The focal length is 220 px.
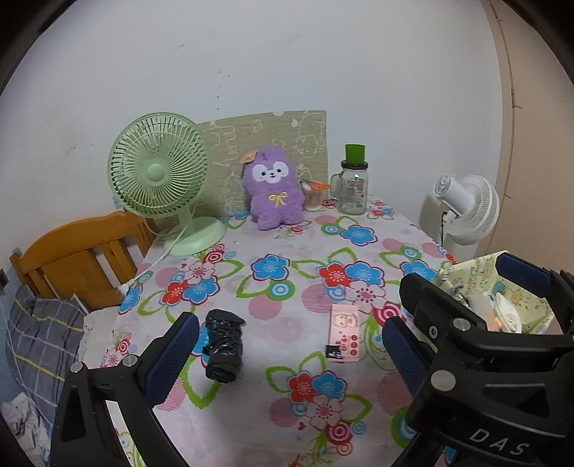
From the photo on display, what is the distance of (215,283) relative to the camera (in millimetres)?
391

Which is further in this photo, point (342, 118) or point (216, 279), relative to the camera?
point (342, 118)

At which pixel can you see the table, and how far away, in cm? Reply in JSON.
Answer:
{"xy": [273, 313], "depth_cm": 32.4}

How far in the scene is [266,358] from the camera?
0.260 meters

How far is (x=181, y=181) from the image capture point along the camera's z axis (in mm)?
364

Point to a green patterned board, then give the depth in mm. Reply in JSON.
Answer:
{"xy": [266, 140], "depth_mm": 555}

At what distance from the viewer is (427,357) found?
0.222 ft

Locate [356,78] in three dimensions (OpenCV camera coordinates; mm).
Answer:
(200, -517, 488)

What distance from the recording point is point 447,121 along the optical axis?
1.961ft

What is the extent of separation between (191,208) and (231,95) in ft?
1.135

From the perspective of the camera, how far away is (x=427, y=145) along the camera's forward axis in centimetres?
64.6

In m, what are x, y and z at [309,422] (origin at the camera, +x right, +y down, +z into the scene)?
(0.022, 0.184, 0.185)

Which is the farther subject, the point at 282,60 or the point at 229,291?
the point at 282,60

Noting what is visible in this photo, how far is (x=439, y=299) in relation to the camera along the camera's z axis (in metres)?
0.074

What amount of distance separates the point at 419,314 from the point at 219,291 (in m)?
0.347

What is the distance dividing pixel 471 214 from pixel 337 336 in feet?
2.345

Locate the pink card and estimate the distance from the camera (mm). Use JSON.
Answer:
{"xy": [343, 336], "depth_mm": 268}

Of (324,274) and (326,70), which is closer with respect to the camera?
(324,274)

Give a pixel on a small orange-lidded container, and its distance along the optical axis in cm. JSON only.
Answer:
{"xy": [313, 196], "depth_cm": 58.5}

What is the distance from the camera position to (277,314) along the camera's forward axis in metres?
0.320

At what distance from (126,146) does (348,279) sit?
47.2 cm
